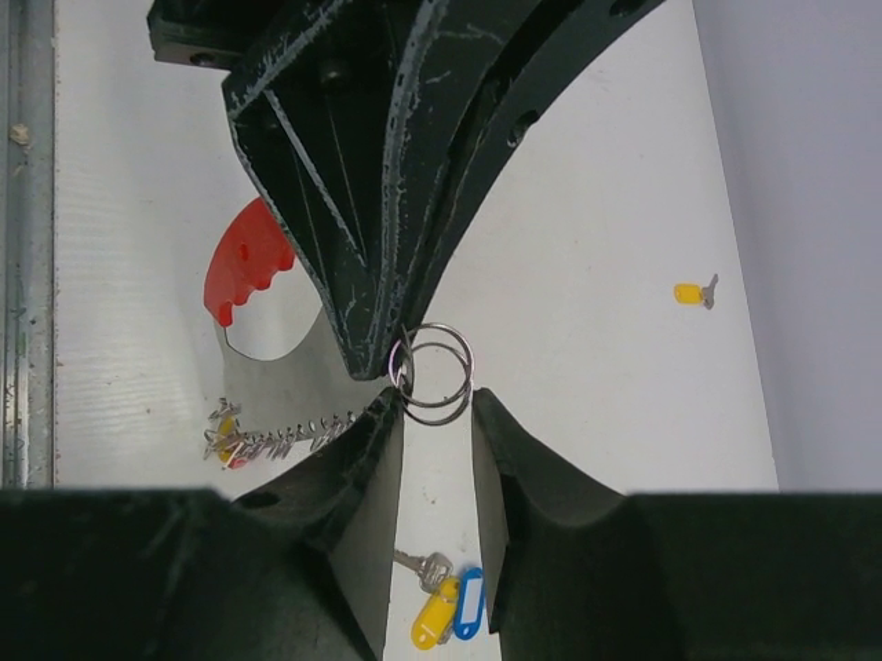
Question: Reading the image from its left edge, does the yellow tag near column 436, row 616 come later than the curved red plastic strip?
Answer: yes

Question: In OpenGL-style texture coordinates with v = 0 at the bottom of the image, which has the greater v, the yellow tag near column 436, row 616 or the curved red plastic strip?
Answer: the curved red plastic strip

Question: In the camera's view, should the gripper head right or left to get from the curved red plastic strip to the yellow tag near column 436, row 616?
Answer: right

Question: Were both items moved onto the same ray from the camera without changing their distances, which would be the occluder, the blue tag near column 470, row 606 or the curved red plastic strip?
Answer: the curved red plastic strip

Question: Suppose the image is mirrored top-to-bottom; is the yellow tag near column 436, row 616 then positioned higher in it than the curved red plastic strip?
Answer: yes

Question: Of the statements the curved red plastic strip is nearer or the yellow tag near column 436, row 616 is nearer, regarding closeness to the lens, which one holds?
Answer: the curved red plastic strip is nearer

